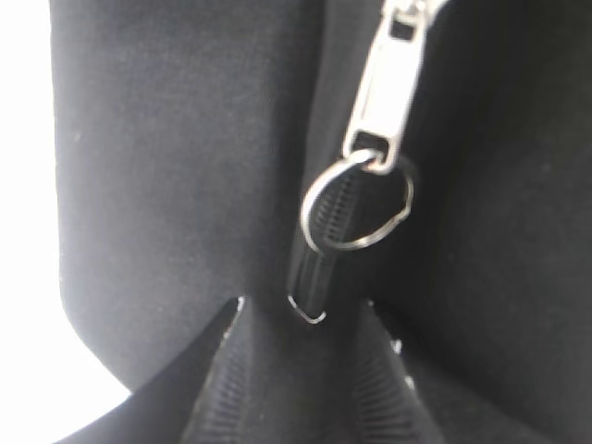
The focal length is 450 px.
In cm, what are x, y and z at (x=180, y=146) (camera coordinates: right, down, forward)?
(-3.2, -1.7, 12.3)

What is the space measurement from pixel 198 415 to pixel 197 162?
72 mm

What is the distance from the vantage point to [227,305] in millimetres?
108

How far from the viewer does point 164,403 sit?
0.07m

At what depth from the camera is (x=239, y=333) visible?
9.8 centimetres

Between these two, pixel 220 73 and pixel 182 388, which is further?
pixel 220 73

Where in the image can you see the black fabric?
(167, 167)

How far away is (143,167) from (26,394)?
86 millimetres

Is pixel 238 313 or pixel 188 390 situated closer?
pixel 188 390

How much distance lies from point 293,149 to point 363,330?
4.9cm

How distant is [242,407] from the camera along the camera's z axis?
0.10 m

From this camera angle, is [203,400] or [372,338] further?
[372,338]

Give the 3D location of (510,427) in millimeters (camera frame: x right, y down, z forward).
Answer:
(30, 32, 66)

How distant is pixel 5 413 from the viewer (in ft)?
0.47

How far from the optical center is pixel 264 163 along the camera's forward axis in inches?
4.77

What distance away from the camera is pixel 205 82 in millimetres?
116

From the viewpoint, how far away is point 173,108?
119 millimetres

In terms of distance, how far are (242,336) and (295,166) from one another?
4.5cm

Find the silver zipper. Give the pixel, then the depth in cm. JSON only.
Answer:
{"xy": [388, 83], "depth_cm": 9.7}
